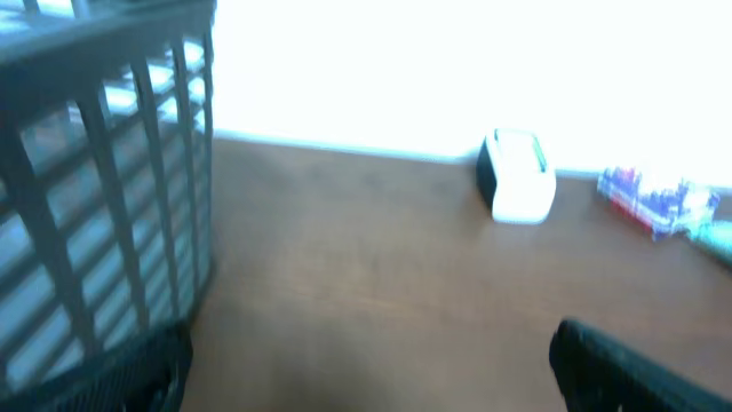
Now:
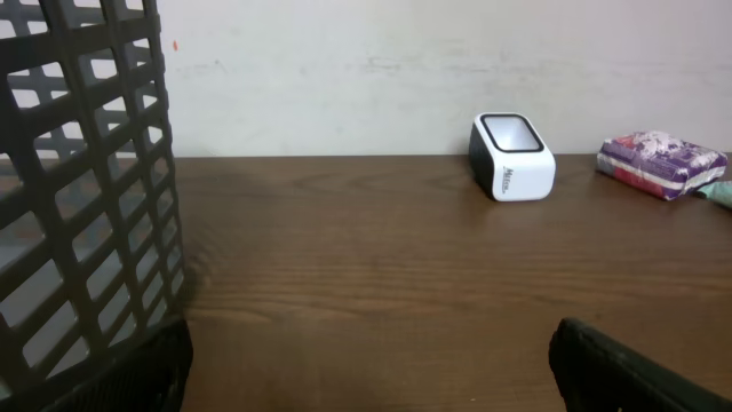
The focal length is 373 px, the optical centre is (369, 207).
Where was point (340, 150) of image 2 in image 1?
[355, 143]
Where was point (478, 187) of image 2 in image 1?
[481, 200]
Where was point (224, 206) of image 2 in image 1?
[243, 190]
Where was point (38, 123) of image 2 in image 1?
moved
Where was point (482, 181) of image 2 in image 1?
[485, 195]
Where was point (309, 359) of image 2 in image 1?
[310, 347]
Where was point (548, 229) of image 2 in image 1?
[539, 249]
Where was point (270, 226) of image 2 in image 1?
[284, 215]
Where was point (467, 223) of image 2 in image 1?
[465, 234]
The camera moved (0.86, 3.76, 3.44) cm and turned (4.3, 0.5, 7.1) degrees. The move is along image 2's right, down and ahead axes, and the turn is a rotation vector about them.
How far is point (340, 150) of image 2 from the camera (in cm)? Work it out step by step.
Match in image 1: (355, 143)
Lens distortion: small
Without the rotation = (355, 143) rotated by (-4.3, -0.5, -7.1) degrees = (346, 174)
Parallax in y = 174 - 150 = 24 px
Pixels from centre = 174 - 207 = -33 px
Depth = (focal length * move down - pixels from centre * move ahead) / parallax = (373 * 3.76 - (-33) * 3.44) / 24 = (1402.48 - (-113.52)) / 24 = 1516 / 24 = 63.2 cm
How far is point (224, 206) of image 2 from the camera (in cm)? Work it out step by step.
Match in image 1: (243, 190)
Lens distortion: small
Without the rotation = (243, 190) rotated by (-4.3, -0.5, -7.1) degrees = (240, 234)
Parallax in y = 234 - 206 = 28 px
Pixels from centre = 234 - 207 = 27 px
Depth = (focal length * move down - pixels from centre * move ahead) / parallax = (373 * 3.76 - 27 * 3.44) / 28 = (1402.48 - 92.88) / 28 = 1309.6 / 28 = 46.8 cm
